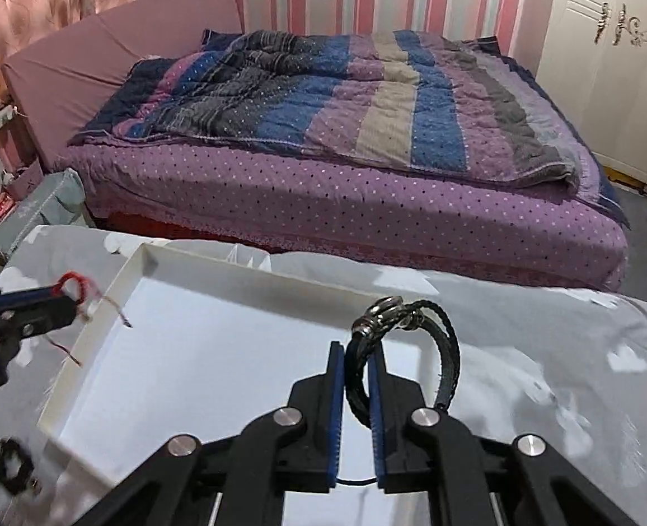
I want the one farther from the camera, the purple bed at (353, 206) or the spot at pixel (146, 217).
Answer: Seen from the camera, of the purple bed at (353, 206) and the spot at pixel (146, 217) the further one is the spot at pixel (146, 217).
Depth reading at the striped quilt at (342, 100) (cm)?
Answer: The striped quilt at (342, 100) sits 117.5 centimeters from the camera.
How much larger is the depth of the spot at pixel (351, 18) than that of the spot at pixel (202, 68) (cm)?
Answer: How much farther the spot at pixel (351, 18) is than the spot at pixel (202, 68) from the camera: 81.5 centimeters.
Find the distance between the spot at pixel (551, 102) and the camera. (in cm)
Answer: The distance between the lens and the spot at pixel (551, 102) is 134.5 centimeters.
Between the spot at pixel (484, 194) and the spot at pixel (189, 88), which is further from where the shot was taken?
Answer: Of the spot at pixel (189, 88) and the spot at pixel (484, 194), the one farther from the camera is the spot at pixel (189, 88).
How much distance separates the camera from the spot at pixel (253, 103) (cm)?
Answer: The picture puts the spot at pixel (253, 103) at a depth of 117.6 centimeters.
